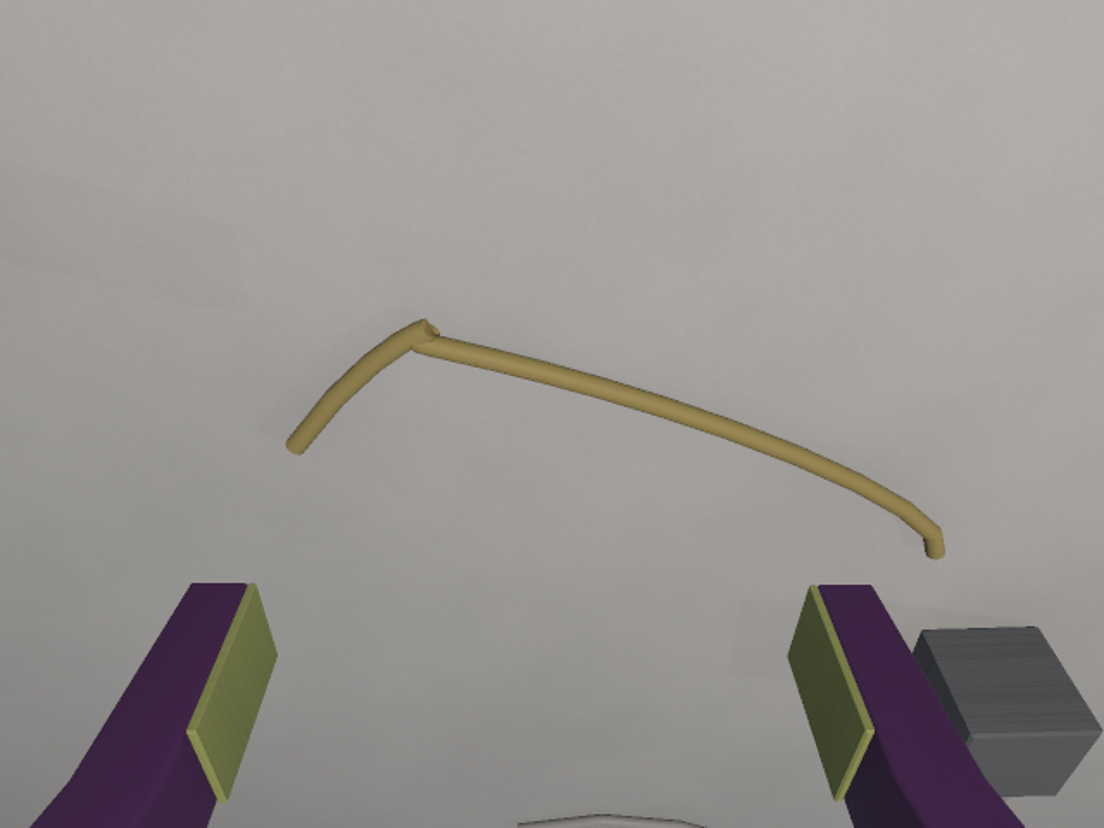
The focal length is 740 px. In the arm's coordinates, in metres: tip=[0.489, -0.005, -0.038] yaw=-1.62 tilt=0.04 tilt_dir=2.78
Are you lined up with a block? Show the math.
Block: pixel (1009, 704)
Spot straight below the gripper: (539, 395)
Offset right in the image ≈ 0.096 m
Offset up in the image ≈ -0.062 m
Image right, in the arm's axes = (cos(yaw), sin(yaw)) = (cos(-1.62), sin(-1.62)) = (-0.049, -0.999)
Image up, in the arm's axes = (-sin(yaw), cos(yaw)) = (0.999, -0.049)
Move = offset right · image right + offset up · image up = 0.096 · (-0.049, -0.999) + (-0.062) · (0.999, -0.049) = (-0.067, -0.093) m
New position = tip + move = (0.489, -0.005) + (-0.067, -0.093) = (0.422, -0.098) m
Length of the move = √((-0.067)² + (-0.093)²) = 0.115 m
Lined up (within 0.02 m)? 0.115 ≥ 0.02, so no
